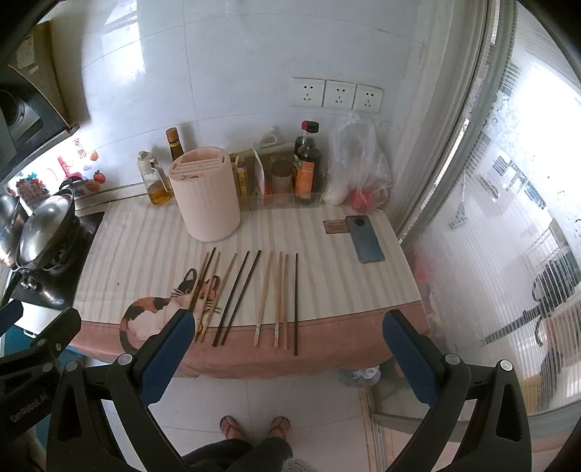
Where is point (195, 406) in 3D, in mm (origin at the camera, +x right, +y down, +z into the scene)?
(-506, 837, 911)

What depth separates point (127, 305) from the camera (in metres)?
0.454

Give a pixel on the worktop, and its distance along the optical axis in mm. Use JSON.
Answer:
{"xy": [327, 283], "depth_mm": 528}

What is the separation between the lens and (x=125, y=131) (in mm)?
474

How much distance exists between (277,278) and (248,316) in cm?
11.3

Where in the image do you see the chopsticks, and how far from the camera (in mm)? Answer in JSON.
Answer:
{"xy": [242, 297], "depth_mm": 494}

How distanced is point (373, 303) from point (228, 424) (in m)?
0.963

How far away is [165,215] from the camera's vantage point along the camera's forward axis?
621 millimetres

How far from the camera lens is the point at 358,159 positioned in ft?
1.777

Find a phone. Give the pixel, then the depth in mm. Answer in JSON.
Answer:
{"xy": [365, 236], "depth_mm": 609}

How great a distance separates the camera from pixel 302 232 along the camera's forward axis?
610 mm

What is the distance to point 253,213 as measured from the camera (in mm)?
636

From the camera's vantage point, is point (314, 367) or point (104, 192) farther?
point (104, 192)

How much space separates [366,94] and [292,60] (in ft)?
0.758

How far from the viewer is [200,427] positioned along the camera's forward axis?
0.846 metres

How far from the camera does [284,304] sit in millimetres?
490

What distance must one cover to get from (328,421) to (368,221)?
3.379ft

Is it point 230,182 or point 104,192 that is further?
point 104,192

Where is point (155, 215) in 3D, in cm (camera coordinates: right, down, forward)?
(-42.7, -11.1, 62.0)
